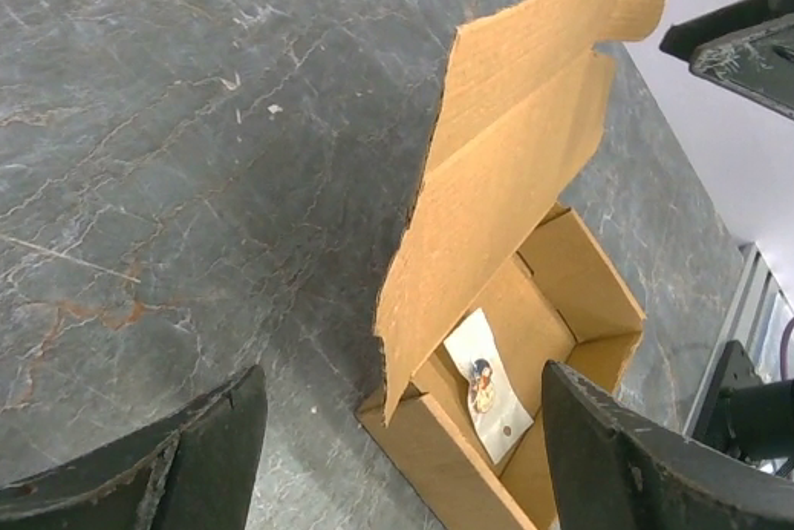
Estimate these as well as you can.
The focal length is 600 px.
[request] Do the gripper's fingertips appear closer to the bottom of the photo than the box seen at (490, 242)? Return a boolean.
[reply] True.
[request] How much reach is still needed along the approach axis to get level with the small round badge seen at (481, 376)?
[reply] 10.3 centimetres.
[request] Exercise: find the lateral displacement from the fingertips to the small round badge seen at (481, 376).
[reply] Right by 4.2 centimetres.
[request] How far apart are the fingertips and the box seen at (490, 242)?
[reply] 14.2 centimetres.
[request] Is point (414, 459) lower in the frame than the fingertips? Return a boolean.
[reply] True.
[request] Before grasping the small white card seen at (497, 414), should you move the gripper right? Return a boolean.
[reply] True
